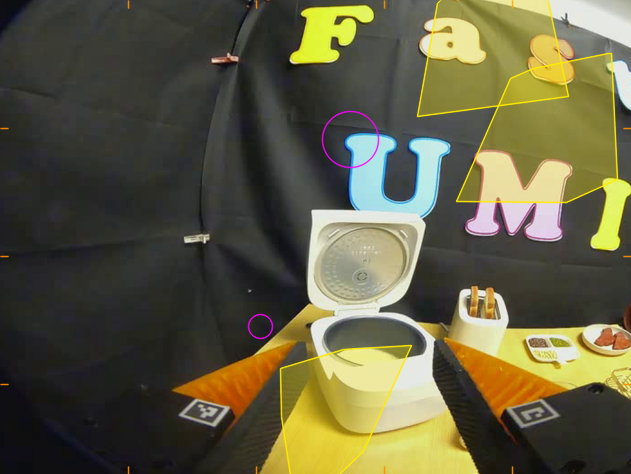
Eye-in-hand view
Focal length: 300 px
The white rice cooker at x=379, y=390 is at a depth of thirty-four centimetres.
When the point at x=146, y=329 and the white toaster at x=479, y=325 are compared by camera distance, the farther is the point at x=146, y=329.
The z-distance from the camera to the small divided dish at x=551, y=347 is fifty-six centimetres.
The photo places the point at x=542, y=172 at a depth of sixty-two centimetres.
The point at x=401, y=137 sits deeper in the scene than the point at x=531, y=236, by fourteen centimetres.
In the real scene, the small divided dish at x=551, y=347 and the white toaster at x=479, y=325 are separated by thirty-three centimetres, point to point.
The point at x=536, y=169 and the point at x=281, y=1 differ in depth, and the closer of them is the point at x=536, y=169.
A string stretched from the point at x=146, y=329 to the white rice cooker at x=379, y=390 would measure seventy-seven centimetres.
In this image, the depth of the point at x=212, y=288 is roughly one hundred six centimetres.
